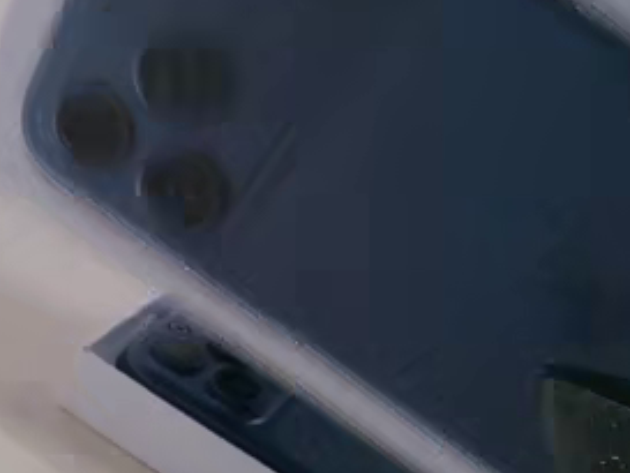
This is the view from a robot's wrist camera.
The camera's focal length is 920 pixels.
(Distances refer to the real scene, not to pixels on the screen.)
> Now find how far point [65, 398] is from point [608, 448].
About 7.1 inches, straight-line.
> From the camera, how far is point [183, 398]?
It's 9.3 inches away.
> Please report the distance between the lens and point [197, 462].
Somewhere near 9.2 inches.
